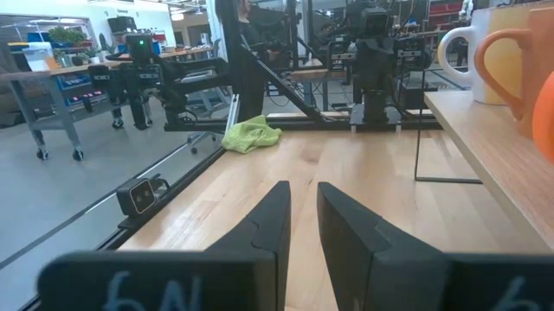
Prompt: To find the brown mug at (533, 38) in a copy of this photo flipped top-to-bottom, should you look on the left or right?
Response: Right

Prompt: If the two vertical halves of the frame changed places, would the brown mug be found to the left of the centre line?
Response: Yes

